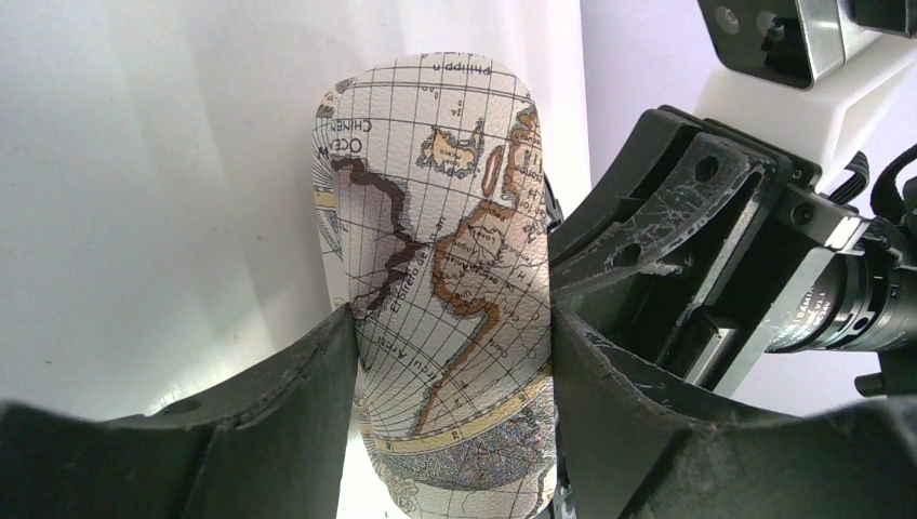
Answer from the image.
Input: What distance separates the map-printed case at pixel (433, 195) from the camera?
(a) 258 mm
(b) 124 mm
Output: (b) 124 mm
Input: how much do we shift the wrist sideways to center the fingers on the map-printed case at pixel (433, 195)
Output: Left: 6 mm
